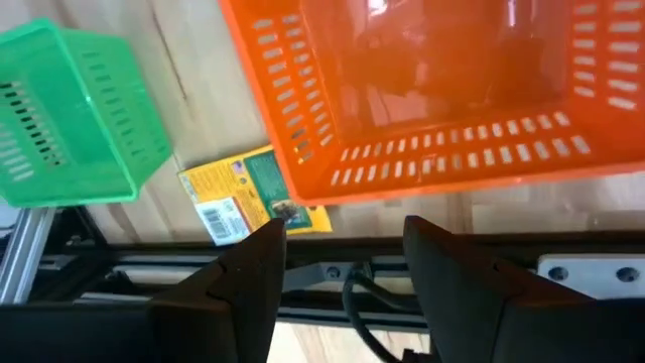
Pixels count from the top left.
sideways and vertical correction to aim the gripper at the red tray @ <454, 91>, in m? Answer in JSON. Count right and down as positive.
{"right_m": 0.061, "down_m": -0.038}
is it lined up with the yellow box @ <251, 192> within 0.04 m or not
Answer in JSON.
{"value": false}
how to center the jaws on the green tray @ <70, 111>? left or right, up or down, how much
Use m. Answer in JSON. Count right and down as positive.
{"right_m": -0.225, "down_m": -0.012}
Distance the end effector must still advance to come level with the yellow box @ <251, 192>, in m? Answer in JSON.
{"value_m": 0.132}
How far back from the lens is the red tray @ <454, 91>, in m? Answer in JSON.
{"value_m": 0.178}
Along the gripper's pointing direction, would the green tray @ <70, 111> lie beyond a 0.1 m advance? Answer in JSON.
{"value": true}
